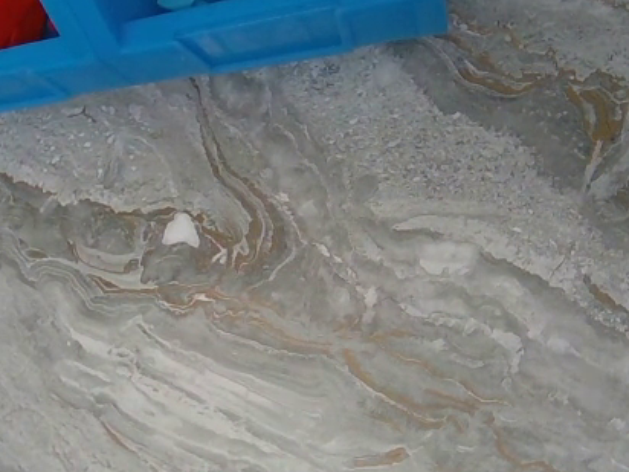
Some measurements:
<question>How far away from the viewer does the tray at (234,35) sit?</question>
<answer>26.2 centimetres</answer>
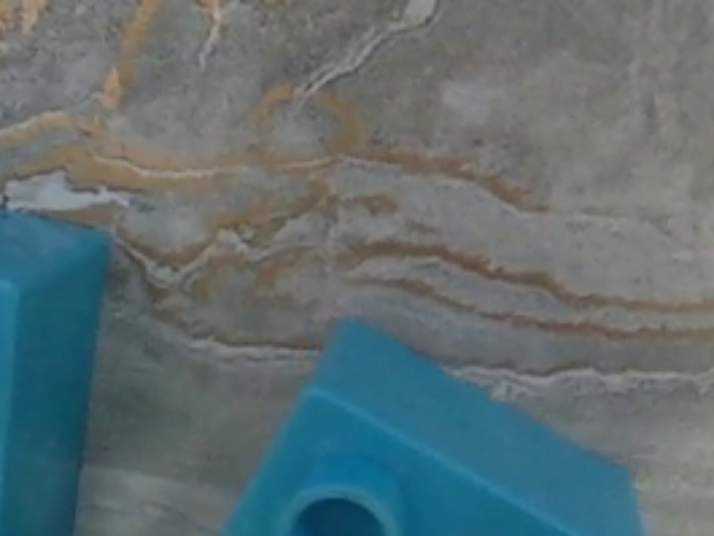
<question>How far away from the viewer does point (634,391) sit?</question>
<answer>9.5 centimetres</answer>
